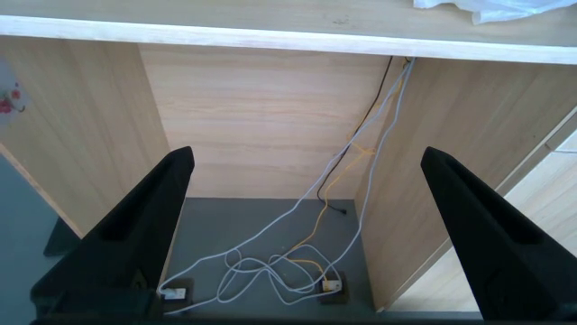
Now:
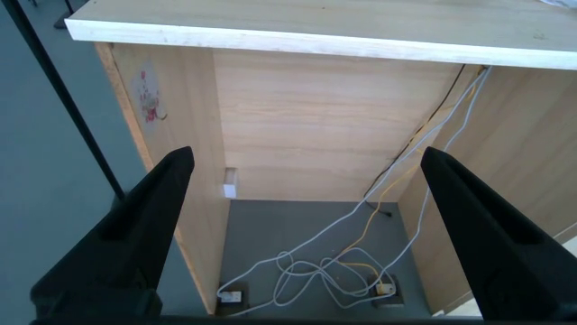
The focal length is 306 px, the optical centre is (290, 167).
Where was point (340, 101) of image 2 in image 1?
[274, 97]
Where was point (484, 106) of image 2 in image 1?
[411, 101]
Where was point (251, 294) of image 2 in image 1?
[196, 291]
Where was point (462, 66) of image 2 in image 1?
[390, 59]
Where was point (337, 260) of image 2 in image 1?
[286, 257]
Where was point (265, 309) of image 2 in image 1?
[208, 305]
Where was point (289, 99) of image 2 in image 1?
[223, 96]
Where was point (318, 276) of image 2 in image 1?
[264, 273]
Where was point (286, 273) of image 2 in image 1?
[232, 269]
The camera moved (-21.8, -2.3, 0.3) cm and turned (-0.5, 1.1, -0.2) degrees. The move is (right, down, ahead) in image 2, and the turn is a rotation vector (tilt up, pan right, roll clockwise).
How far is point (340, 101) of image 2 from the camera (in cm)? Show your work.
Match in image 1: (274, 97)
Lens distortion: small
Corrected for the turn = (274, 97) rotated by (0.5, -1.1, 0.2) degrees = (268, 94)
Shift in x = 268 - 340 = -72 px
Pixels from centre = 268 - 290 = -22 px
Depth = (focal length * move right - pixels from centre * move ahead) / shift = (306 * (-21.8) - (-22) * 0.3) / (-72) = (-6670.8 - (-6.6)) / (-72) = -6664.2 / (-72) = 92.6 cm
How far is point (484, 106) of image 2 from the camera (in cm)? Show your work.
Match in image 1: (411, 101)
Lens distortion: small
Corrected for the turn = (411, 101) rotated by (0.5, -1.1, 0.2) degrees = (405, 99)
Shift in x = 405 - 484 = -79 px
Pixels from centre = 405 - 290 = 115 px
Depth = (focal length * move right - pixels from centre * move ahead) / shift = (306 * (-21.8) - 115 * 0.3) / (-79) = (-6670.8 - 34.5) / (-79) = -6705.3 / (-79) = 84.9 cm
